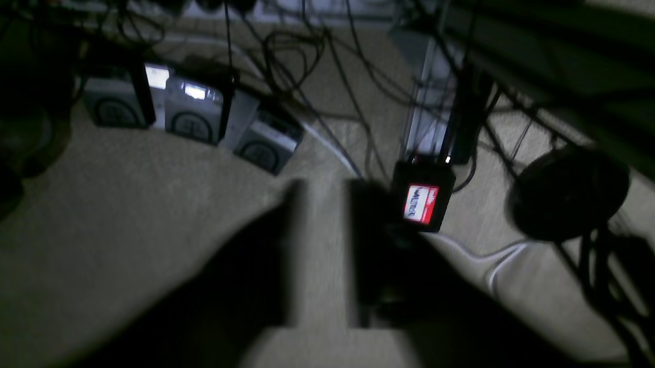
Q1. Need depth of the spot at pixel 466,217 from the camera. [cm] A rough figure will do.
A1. The camera sees the spot at pixel 466,217 at a depth of 78 cm.

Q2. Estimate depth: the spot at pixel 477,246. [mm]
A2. The camera sees the spot at pixel 477,246 at a depth of 823 mm.

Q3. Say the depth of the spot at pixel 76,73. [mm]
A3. The range from the camera to the spot at pixel 76,73 is 580 mm.

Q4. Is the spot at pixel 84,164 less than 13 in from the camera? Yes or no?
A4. No

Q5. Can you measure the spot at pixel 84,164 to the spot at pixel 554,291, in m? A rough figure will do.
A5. Measured point to point, the spot at pixel 84,164 and the spot at pixel 554,291 are 1.15 m apart.

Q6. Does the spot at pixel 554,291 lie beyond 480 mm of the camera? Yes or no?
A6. Yes

